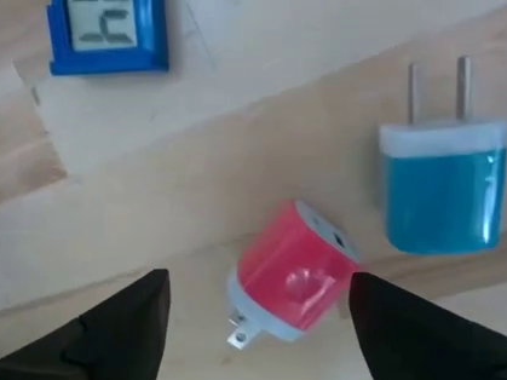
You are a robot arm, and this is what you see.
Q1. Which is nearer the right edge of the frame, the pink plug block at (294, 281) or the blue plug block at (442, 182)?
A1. the blue plug block

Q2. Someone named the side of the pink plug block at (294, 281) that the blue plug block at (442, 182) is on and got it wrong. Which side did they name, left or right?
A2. left

